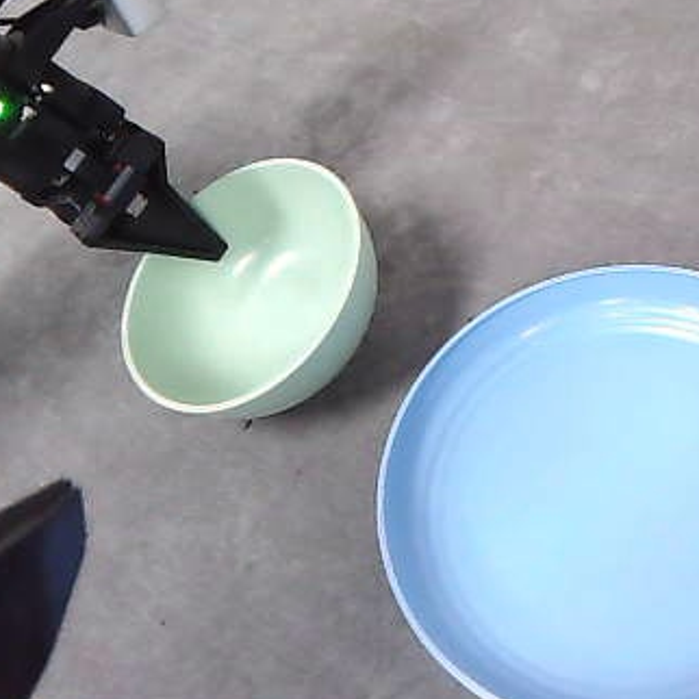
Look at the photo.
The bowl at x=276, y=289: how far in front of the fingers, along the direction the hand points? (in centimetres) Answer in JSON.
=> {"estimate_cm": 37.6}
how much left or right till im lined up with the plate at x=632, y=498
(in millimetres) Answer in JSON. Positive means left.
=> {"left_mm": -77}
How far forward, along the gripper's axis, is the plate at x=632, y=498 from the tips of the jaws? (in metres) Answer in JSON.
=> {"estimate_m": 0.237}
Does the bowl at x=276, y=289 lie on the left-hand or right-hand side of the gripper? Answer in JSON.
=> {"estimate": "left"}
